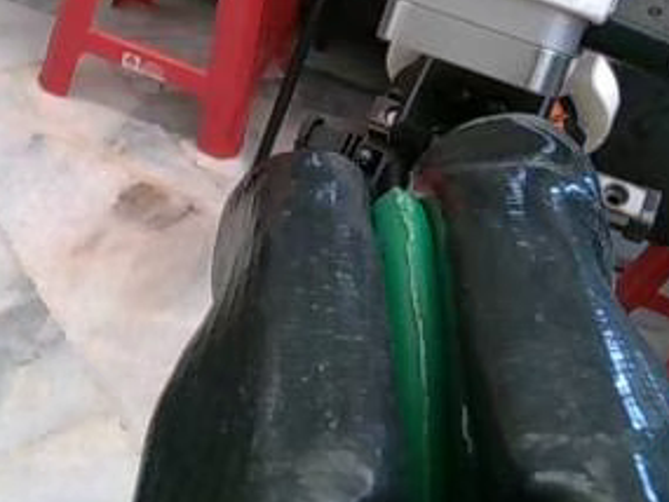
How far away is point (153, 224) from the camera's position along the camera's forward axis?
4.466 ft

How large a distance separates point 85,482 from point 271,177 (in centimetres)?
102.3

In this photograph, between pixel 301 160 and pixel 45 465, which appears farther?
pixel 45 465

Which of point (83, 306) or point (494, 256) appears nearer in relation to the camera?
point (494, 256)

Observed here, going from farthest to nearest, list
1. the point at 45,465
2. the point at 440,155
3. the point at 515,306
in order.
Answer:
1. the point at 45,465
2. the point at 440,155
3. the point at 515,306

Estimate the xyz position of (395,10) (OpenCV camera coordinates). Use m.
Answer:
(0.014, -0.054, 0.209)

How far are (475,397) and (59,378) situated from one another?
1116 millimetres

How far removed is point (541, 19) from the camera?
208mm

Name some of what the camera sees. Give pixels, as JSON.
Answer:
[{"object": "green hanger", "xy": [409, 371]}]

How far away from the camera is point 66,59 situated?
1.466 metres

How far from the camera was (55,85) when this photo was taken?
1486 millimetres

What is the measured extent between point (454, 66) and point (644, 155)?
727mm

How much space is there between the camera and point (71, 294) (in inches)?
47.97

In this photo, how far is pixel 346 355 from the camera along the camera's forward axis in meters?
0.063

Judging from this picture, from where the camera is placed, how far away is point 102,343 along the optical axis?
1179mm

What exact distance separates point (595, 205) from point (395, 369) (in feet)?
0.078

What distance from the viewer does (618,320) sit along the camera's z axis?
6.7cm

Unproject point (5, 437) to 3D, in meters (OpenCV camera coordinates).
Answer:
(-0.354, 0.199, 1.048)
